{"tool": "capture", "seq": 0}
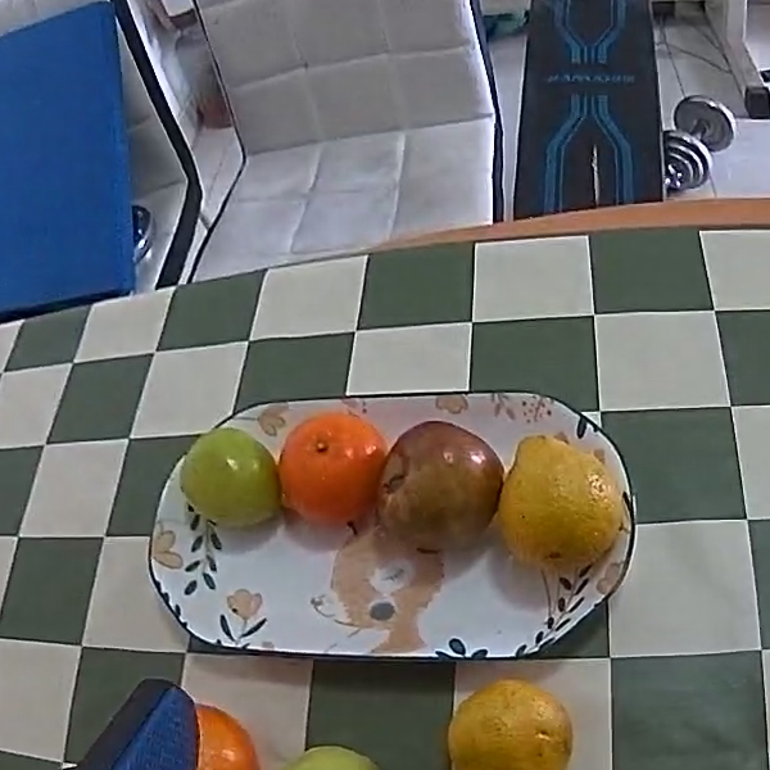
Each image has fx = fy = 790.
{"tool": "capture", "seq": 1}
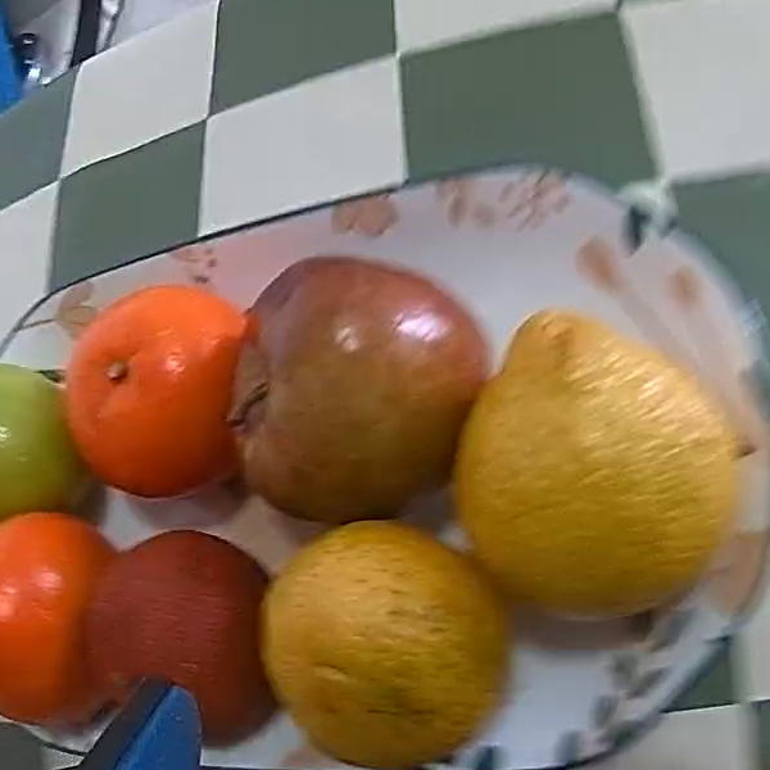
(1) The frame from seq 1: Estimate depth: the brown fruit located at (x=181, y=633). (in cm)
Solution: 17.6 cm
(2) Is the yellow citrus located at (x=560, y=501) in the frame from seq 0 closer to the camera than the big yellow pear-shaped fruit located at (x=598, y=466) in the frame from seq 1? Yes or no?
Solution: no
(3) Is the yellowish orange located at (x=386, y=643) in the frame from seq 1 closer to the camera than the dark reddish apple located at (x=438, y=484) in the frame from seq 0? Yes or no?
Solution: yes
